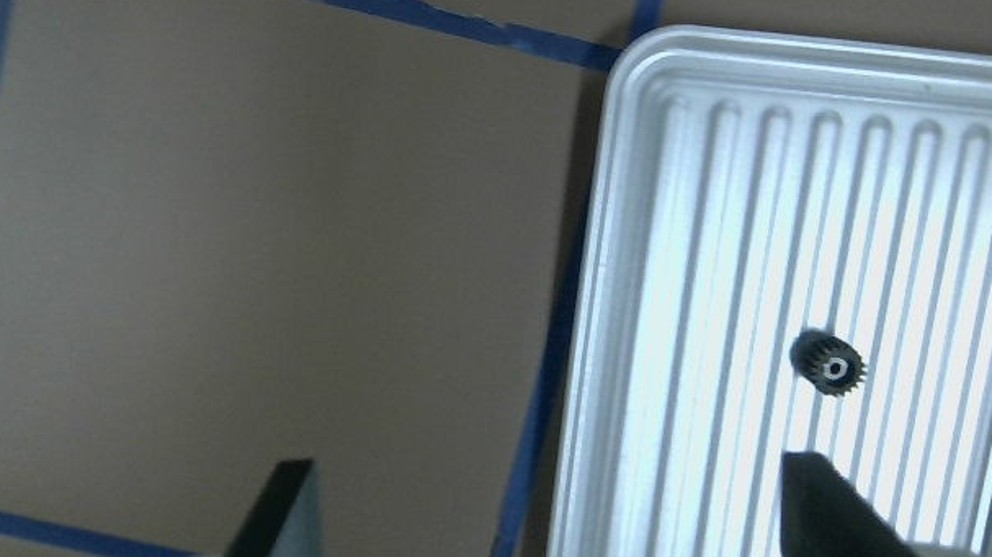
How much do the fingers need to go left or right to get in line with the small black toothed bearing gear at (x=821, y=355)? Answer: Right by 11.9 centimetres.
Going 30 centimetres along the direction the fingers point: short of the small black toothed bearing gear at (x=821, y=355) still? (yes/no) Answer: No.
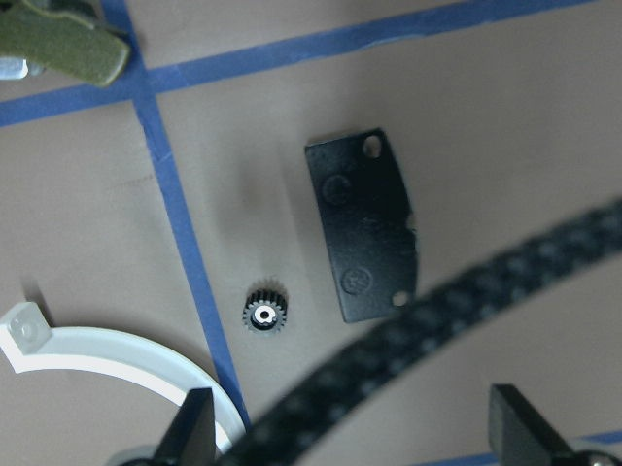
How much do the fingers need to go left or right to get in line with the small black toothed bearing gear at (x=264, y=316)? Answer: Left by 3.7 centimetres.
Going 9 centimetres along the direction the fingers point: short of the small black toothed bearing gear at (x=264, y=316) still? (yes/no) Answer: No.
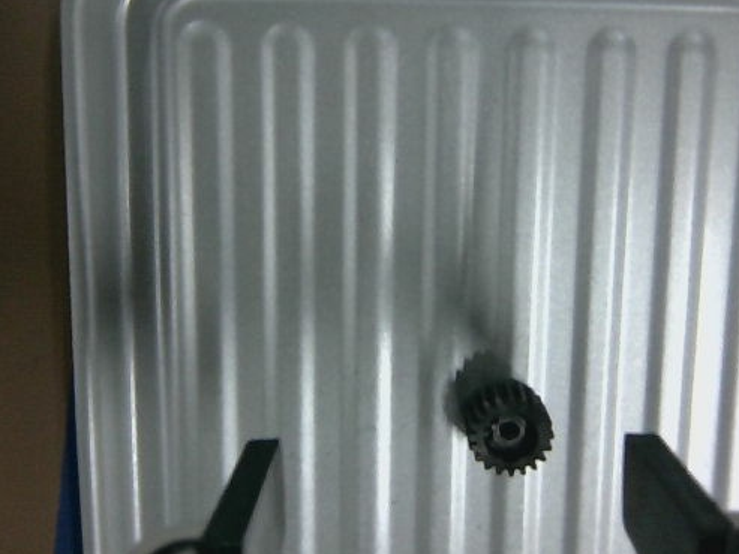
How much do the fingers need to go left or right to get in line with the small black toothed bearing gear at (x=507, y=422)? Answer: Right by 1.6 centimetres.
